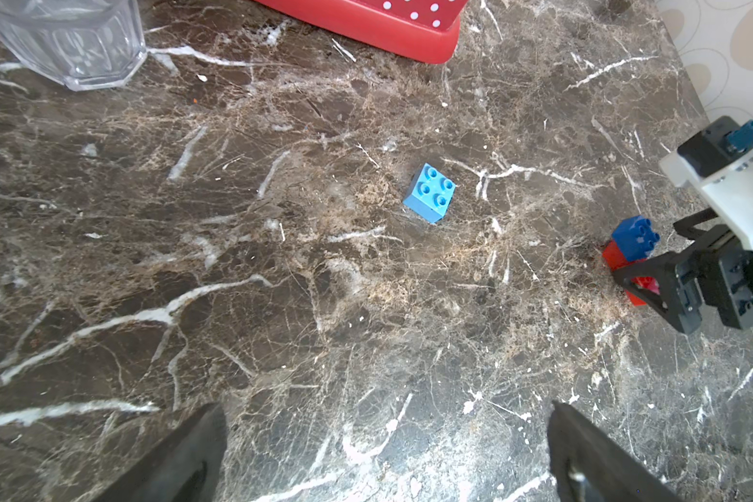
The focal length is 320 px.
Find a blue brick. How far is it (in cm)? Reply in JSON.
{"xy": [431, 192], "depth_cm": 25.9}
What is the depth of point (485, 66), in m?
0.35
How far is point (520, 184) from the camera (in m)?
0.33
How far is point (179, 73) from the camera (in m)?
0.23
